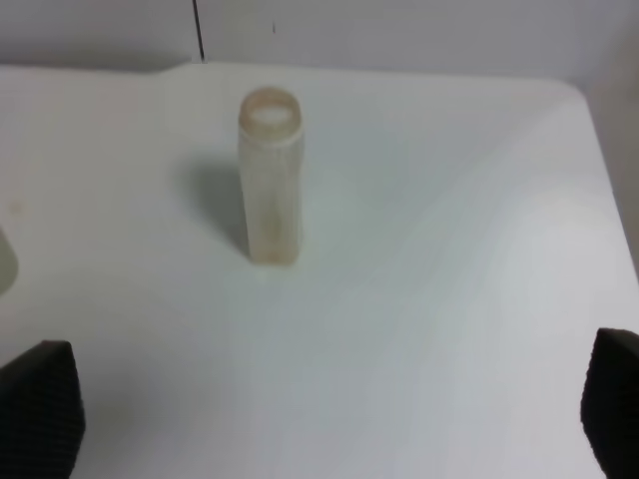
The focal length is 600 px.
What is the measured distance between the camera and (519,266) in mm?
494

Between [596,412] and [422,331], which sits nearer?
[596,412]

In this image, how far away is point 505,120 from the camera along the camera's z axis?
59.8 cm

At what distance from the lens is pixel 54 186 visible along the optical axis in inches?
20.19

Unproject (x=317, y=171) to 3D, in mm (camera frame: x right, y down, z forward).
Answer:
(0, -65, 543)

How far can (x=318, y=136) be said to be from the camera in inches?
22.47

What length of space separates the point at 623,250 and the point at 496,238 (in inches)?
4.18

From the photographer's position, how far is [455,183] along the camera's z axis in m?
0.544

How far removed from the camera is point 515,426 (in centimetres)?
41.6

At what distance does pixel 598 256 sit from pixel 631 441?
1.428 ft

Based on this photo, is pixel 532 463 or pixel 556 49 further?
pixel 556 49

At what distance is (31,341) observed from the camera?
1.415 ft

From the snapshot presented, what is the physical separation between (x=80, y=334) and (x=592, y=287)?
39.5cm

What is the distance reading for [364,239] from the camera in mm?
500

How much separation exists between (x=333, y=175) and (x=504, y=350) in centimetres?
21.0

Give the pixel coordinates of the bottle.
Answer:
(272, 190)

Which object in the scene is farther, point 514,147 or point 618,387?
point 514,147

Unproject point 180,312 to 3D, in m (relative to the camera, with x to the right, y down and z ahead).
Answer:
(-0.103, 0.052, 0.452)
